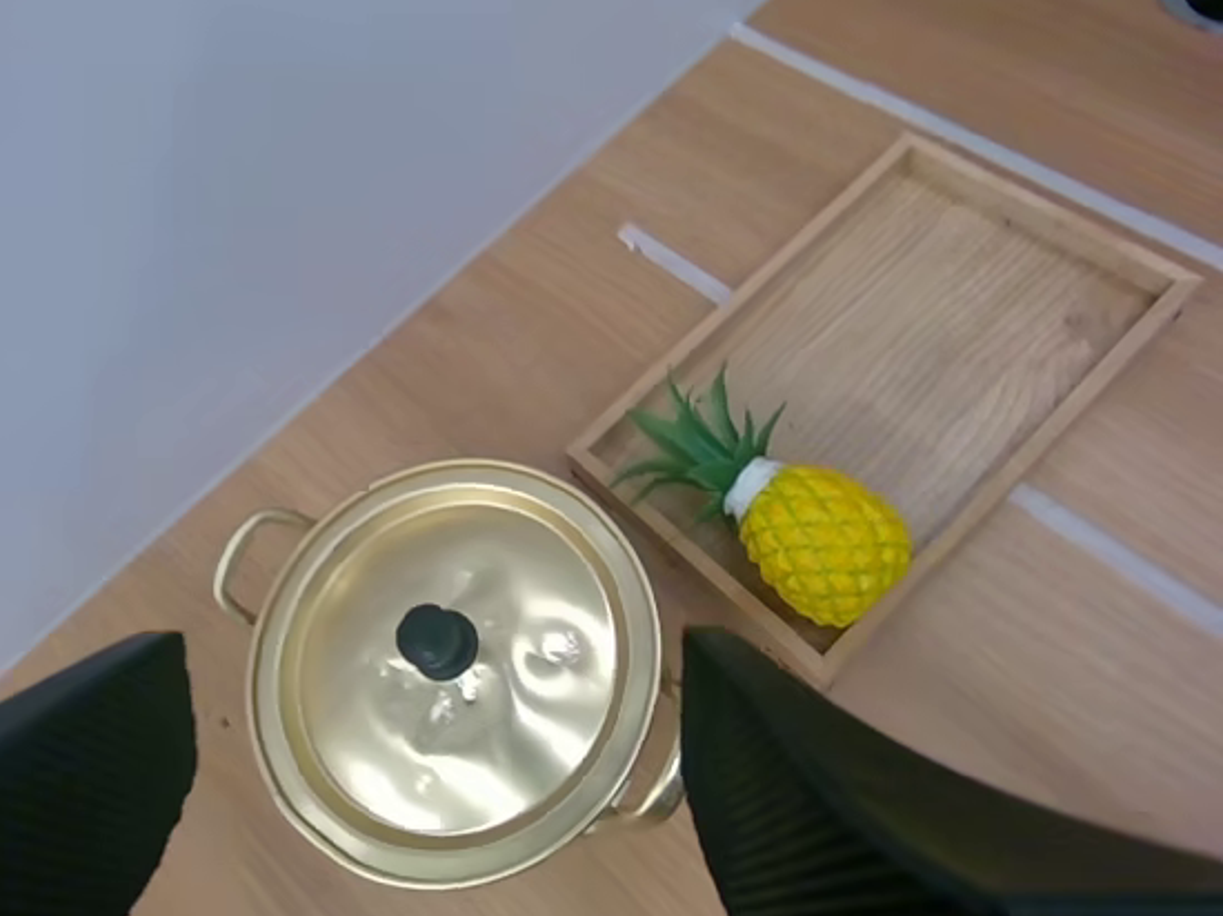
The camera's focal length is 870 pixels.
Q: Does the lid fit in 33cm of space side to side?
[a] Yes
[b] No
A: a
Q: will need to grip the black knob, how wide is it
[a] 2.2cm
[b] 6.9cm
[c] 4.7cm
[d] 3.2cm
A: d
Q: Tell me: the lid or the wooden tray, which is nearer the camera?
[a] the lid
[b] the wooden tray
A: a
